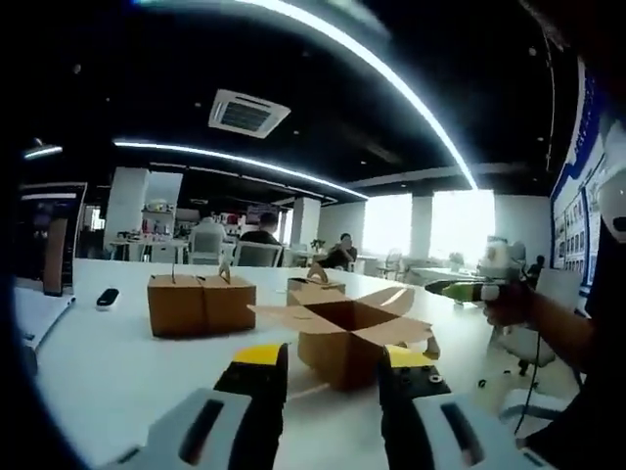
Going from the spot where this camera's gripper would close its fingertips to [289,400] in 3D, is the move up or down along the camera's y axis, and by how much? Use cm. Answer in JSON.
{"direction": "down", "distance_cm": 10.6}

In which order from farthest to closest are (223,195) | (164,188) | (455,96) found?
(223,195), (164,188), (455,96)

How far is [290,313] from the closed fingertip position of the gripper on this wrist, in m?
0.105

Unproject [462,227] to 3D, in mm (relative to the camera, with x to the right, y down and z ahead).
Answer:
(2817, -504, 3664)

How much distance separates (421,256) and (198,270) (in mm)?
4465

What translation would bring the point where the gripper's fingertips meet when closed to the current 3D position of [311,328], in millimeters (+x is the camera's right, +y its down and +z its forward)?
(-13, 22, 62)

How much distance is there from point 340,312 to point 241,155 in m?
4.178

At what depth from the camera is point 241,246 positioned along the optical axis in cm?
164.7

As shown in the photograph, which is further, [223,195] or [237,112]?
[223,195]

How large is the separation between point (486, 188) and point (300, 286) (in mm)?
4561

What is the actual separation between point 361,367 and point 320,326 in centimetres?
7.8

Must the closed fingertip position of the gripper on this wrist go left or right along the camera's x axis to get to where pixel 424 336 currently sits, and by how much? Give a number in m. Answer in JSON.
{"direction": "right", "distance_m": 0.103}

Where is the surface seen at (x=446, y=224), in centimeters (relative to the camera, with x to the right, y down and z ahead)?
(257.7, -58.5, 394.4)

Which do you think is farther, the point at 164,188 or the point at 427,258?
the point at 427,258

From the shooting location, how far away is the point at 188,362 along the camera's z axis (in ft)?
0.633

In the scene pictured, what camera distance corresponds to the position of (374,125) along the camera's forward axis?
252.1cm

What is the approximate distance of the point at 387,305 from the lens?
293 millimetres

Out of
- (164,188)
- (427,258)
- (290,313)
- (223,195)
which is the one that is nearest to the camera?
(290,313)

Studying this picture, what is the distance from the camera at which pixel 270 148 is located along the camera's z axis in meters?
3.342

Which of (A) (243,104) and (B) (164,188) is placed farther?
(B) (164,188)

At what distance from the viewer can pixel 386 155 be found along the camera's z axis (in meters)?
3.386

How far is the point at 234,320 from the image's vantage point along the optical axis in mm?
319

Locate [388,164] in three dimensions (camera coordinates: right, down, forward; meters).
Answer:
(1.228, -1.746, 3.786)

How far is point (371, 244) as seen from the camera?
17.688ft

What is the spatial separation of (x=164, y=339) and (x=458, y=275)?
241.2 centimetres

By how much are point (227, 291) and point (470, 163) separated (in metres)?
4.039

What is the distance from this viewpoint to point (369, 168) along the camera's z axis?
4.125 m
